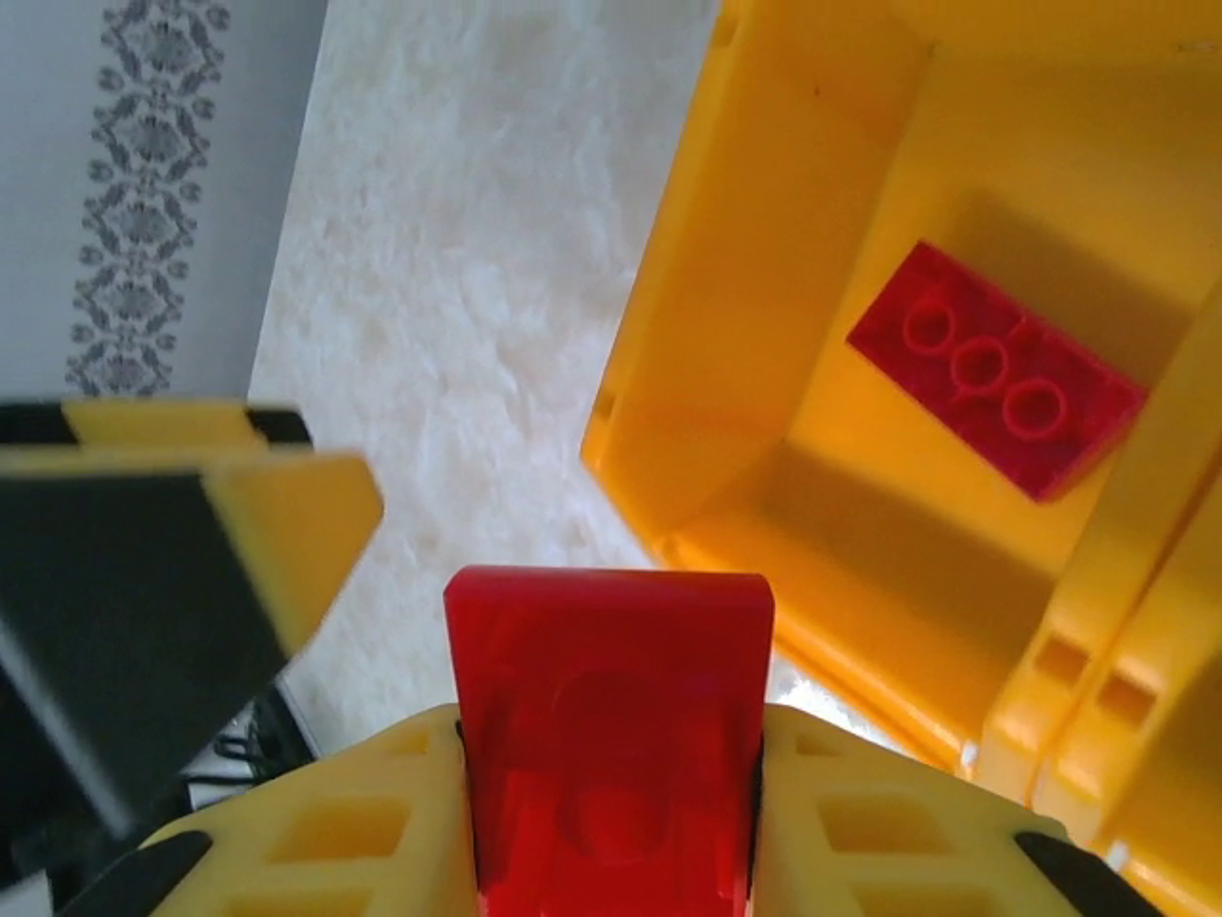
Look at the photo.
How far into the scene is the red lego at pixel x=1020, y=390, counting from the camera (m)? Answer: 0.174 m
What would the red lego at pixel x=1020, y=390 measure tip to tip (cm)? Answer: 6.4 cm
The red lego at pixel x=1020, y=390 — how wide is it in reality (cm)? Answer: 3.1 cm
